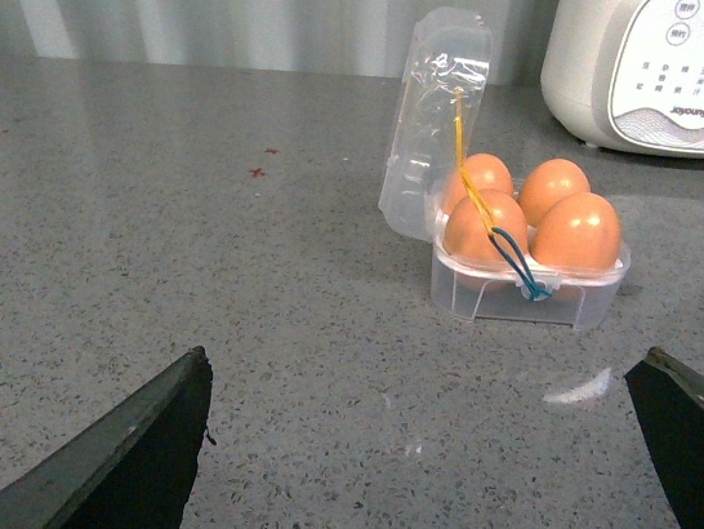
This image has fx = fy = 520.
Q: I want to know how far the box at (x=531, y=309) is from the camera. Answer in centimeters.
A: That's 25.9 centimeters.
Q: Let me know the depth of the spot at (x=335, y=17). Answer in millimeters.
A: Around 676 millimeters.
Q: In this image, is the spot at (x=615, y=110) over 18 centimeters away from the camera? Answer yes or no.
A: yes
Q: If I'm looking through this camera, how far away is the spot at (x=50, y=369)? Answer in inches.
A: Maybe 9.1 inches.
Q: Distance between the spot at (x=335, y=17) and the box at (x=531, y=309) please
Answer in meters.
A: Close to 0.556 meters.
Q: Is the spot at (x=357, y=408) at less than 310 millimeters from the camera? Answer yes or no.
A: yes
